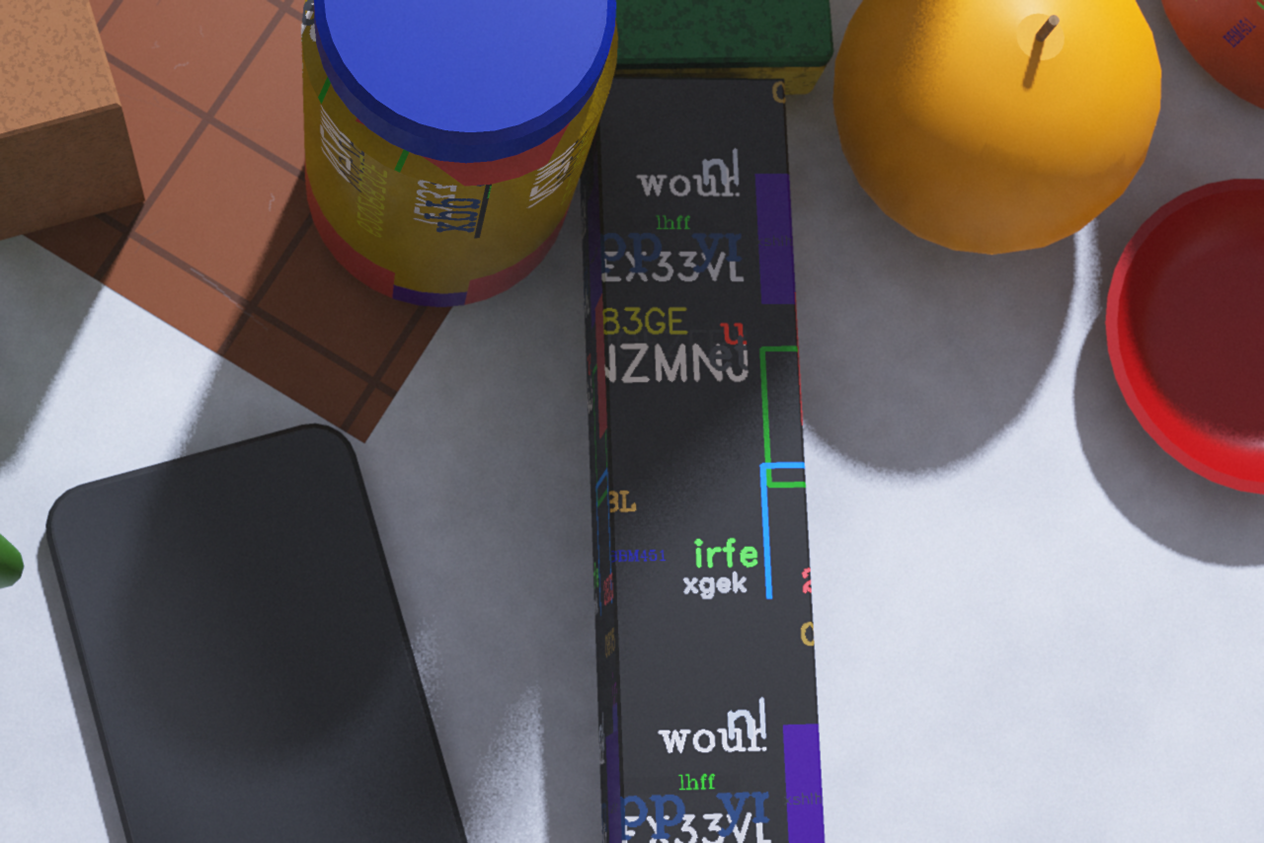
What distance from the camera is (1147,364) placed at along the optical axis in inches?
22.98

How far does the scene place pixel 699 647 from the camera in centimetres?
52.0

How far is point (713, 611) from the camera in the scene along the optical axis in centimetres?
52.2

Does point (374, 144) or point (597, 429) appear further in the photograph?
point (597, 429)

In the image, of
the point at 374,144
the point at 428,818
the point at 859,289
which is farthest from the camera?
the point at 859,289

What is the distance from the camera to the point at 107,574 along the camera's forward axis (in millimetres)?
535

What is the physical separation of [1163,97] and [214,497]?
27.0 cm

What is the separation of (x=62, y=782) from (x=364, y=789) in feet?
0.231

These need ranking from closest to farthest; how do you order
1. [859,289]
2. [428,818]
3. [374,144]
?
1. [374,144]
2. [428,818]
3. [859,289]

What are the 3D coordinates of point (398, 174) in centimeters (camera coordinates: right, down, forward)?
(-4.8, -5.1, 46.8)

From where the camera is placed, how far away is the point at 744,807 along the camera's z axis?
513mm

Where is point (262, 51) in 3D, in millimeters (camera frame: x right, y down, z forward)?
(-93, -93, 575)

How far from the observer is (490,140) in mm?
451

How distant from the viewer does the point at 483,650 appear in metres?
0.552

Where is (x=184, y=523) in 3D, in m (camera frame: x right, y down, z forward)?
(-0.106, 0.024, 0.540)

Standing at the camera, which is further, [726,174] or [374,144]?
[726,174]

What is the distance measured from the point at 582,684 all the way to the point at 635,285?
0.322 feet

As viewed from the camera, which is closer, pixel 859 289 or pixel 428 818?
pixel 428 818

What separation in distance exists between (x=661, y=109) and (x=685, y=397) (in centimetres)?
7.1

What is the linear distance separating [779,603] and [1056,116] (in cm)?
12.9

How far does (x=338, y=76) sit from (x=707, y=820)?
7.29 inches

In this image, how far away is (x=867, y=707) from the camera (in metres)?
0.561

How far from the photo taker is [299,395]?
558 millimetres
